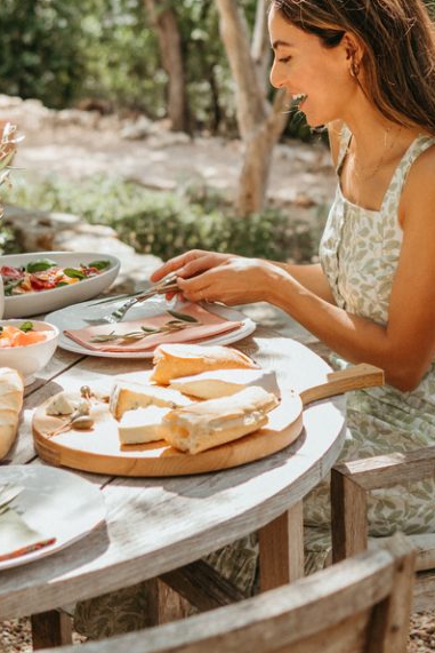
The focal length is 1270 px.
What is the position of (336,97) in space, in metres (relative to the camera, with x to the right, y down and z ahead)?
(0.22, -0.42, 2.34)

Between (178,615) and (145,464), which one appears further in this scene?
(178,615)

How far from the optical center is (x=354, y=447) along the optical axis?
2.31 m

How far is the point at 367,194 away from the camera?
93.5 inches

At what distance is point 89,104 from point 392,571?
36.4 ft

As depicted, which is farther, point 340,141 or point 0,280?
point 340,141

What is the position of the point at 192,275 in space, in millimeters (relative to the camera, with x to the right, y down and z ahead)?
(-45, -93, 2287)

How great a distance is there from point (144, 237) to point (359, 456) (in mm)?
4503

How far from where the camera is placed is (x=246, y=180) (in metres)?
6.73

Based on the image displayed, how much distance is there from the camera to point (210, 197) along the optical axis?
796 cm

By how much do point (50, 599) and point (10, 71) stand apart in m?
10.8

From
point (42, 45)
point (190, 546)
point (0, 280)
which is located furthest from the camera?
point (42, 45)

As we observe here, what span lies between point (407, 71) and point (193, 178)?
7.00 m

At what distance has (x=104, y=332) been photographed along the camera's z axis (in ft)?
7.19

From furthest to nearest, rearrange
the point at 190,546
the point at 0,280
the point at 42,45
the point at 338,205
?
1. the point at 42,45
2. the point at 338,205
3. the point at 0,280
4. the point at 190,546

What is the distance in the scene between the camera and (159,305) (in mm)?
2337

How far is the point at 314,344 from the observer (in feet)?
12.8

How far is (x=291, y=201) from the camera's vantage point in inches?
351

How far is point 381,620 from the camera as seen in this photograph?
113cm

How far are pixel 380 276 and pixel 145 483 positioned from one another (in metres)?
0.80

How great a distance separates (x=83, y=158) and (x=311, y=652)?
29.8 ft

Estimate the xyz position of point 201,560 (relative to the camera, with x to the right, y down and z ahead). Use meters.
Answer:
(-0.03, 0.41, 2.24)

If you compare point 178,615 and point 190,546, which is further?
point 178,615
